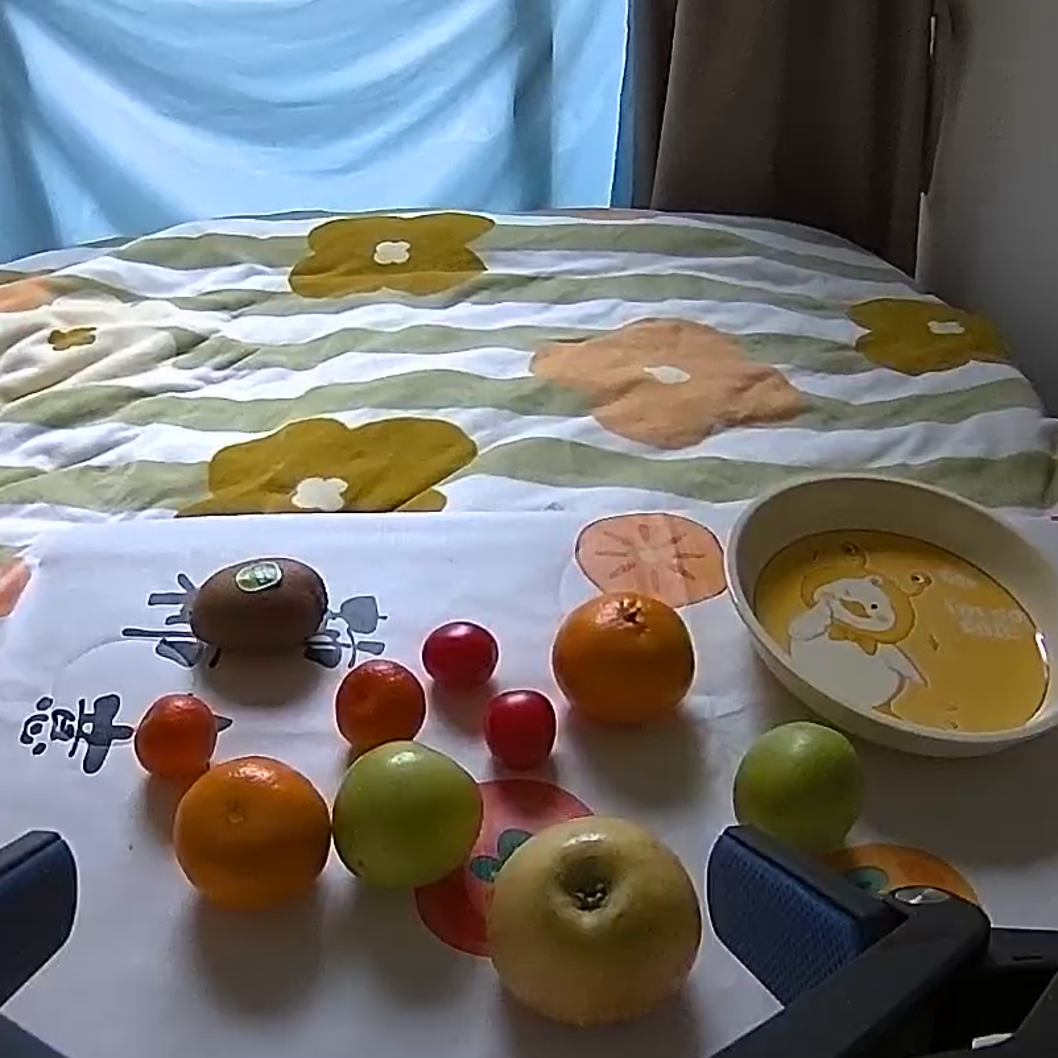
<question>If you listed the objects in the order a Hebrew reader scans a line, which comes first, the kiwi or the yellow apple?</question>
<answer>the yellow apple</answer>
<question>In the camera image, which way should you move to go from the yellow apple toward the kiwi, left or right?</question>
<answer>left</answer>
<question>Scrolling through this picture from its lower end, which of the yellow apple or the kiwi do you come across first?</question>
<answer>the yellow apple</answer>
